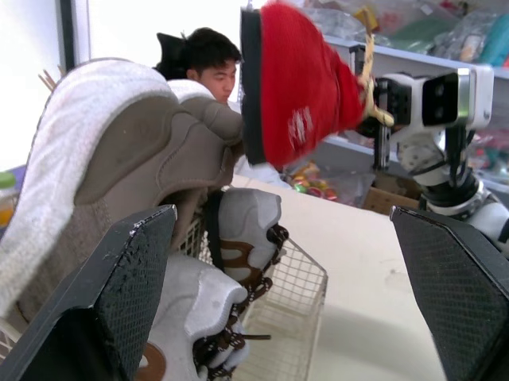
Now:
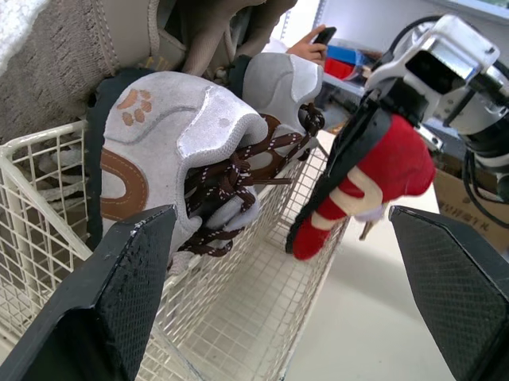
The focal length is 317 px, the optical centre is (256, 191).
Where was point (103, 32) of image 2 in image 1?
hidden
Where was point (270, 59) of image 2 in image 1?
[238, 197]
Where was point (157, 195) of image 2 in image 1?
[173, 366]
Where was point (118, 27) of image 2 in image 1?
hidden
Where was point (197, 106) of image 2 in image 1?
[194, 293]
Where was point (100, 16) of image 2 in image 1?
hidden
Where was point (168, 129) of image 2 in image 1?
[175, 315]
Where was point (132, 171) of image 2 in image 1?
[152, 349]
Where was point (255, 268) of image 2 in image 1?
[250, 354]
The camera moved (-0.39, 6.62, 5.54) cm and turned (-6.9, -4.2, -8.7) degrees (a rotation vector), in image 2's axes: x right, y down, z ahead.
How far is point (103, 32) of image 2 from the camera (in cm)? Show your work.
Match in image 1: hidden, so can't triangulate
Depth by eye ≈ 13.2 cm
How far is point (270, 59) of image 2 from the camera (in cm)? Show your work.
Match in image 1: (238, 197)
Lens distortion: small
With the camera's turn undone = (238, 197) rotated by (6.9, 4.2, 8.7) degrees = (263, 158)
Disparity in y = 158 - 59 = 99 px
Pixels from centre = 158 - 191 = -33 px
Depth = (focal length * move down - pixels from centre * move ahead) / disparity = (317 * 6.62 - (-33) * 5.54) / 99 = (2098.54 - (-182.82)) / 99 = 2281.36 / 99 = 23.0 cm
